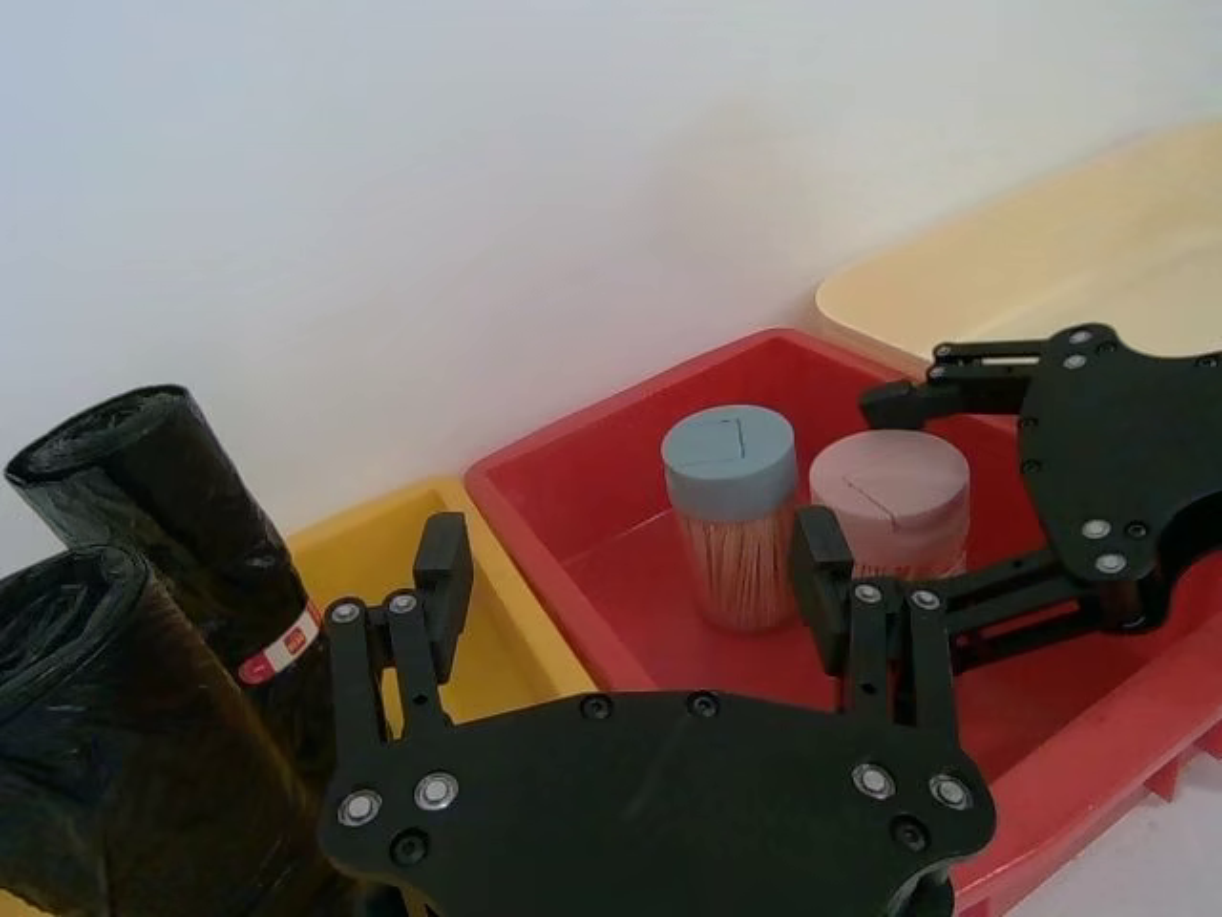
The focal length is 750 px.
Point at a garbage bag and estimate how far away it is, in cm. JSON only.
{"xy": [138, 476], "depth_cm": 20.1}
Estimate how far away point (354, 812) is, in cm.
9.7
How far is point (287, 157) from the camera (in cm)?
27.1
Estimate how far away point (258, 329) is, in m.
0.285
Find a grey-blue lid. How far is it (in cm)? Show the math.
Location: (728, 457)
Endpoints: (665, 471), (794, 456)
Span in the image = sqrt((794 - 665)^2 + (471 - 456)^2) = 130 px
Actual span ≈ 4.8 cm
Depth = focal length * actual span / span in the image = 750 * 4.8 / 130 = 27.7 cm
